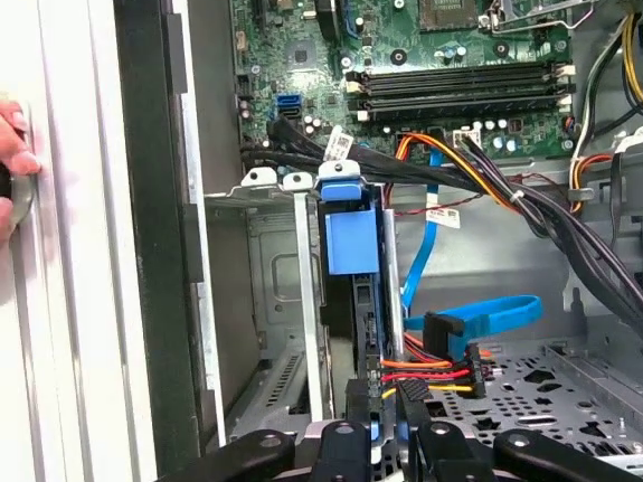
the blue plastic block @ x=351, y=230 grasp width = 0.8 inches.
